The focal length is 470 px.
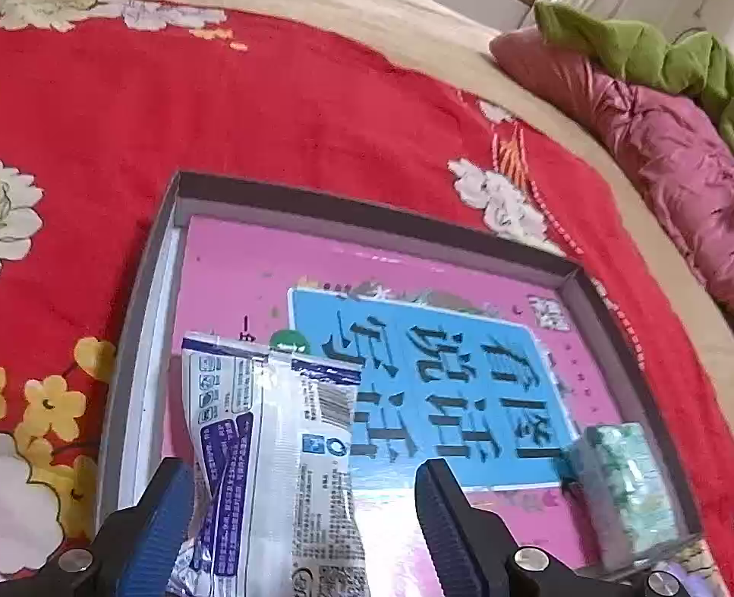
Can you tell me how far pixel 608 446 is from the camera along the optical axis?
21.7 centimetres

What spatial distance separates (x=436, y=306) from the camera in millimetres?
284

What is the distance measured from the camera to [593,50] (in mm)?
839

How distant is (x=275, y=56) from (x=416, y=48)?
0.421 metres

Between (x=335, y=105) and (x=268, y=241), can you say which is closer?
(x=268, y=241)

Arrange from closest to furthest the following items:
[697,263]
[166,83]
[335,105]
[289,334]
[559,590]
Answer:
[559,590]
[289,334]
[166,83]
[335,105]
[697,263]

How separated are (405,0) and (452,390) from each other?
51.81 inches

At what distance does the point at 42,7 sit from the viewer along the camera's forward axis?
349mm

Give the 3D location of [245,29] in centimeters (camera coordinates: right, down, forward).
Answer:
(-12.3, -30.2, 44.6)

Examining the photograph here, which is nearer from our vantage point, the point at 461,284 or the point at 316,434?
the point at 316,434

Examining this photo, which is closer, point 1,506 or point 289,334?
point 1,506

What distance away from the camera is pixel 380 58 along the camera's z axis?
51.2cm

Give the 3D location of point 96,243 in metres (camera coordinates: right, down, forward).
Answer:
(-0.134, -0.031, 0.206)

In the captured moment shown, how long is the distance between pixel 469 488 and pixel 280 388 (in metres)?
0.101

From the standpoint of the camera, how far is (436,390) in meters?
0.234

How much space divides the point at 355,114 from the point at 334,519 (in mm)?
361

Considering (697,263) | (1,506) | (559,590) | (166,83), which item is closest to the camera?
(559,590)

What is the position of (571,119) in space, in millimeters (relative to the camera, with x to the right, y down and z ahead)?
(458, -400, 918)

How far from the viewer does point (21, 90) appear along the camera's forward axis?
256 mm

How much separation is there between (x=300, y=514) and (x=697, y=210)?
883 millimetres

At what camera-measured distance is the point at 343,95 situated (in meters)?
0.425

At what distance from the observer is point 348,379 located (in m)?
0.202

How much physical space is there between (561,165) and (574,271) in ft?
0.913
